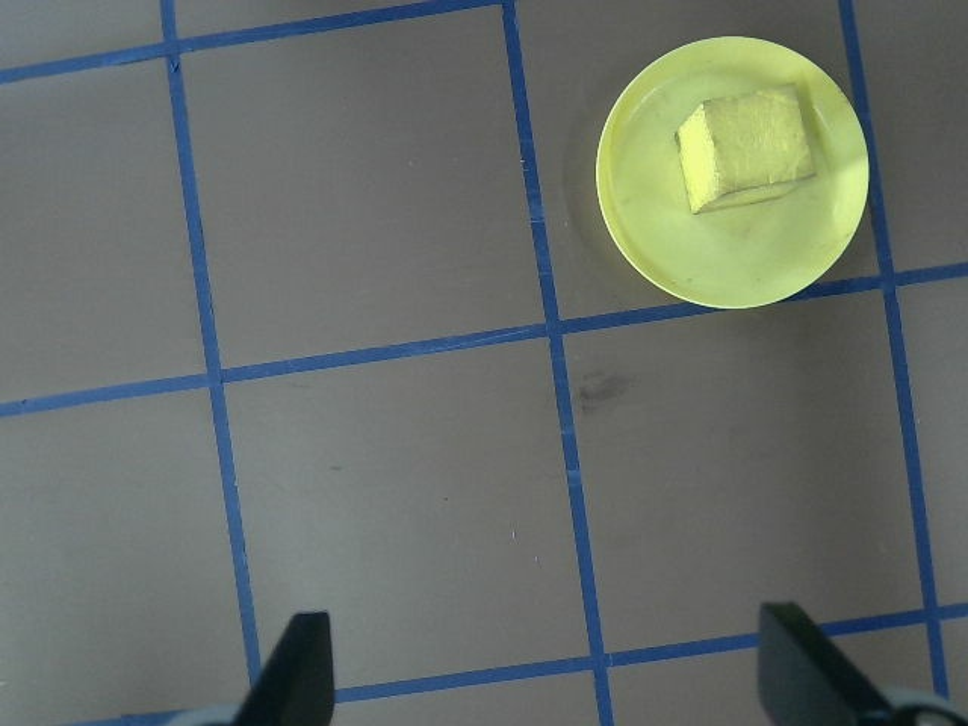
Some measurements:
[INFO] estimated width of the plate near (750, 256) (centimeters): 19
